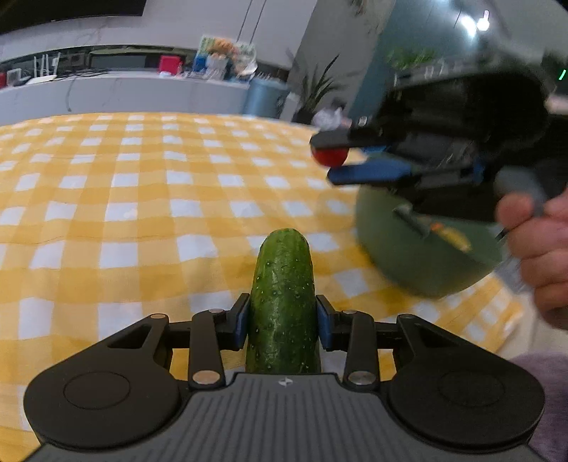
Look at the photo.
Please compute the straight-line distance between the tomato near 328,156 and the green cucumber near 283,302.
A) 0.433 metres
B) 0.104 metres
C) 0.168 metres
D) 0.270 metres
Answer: B)
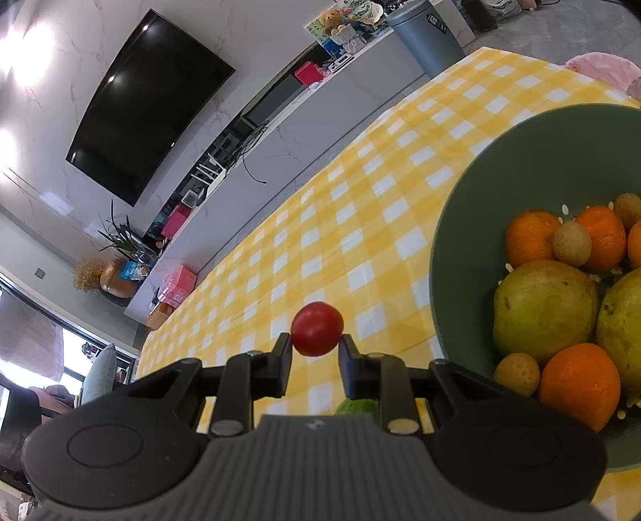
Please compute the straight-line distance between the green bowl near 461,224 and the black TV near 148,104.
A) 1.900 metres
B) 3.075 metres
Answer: A)
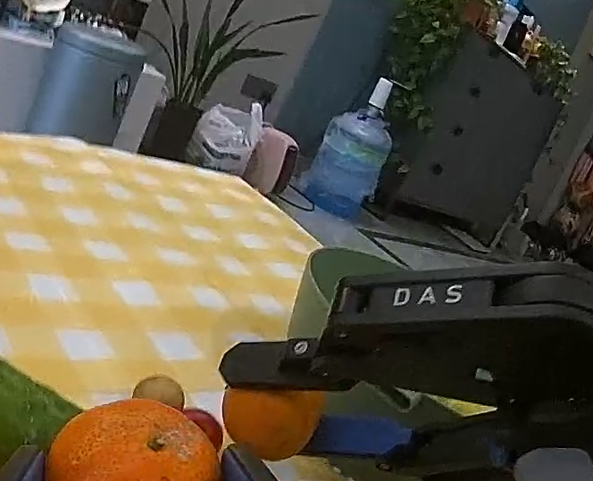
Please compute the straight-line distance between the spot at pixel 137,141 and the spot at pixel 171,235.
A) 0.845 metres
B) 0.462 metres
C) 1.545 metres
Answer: C)
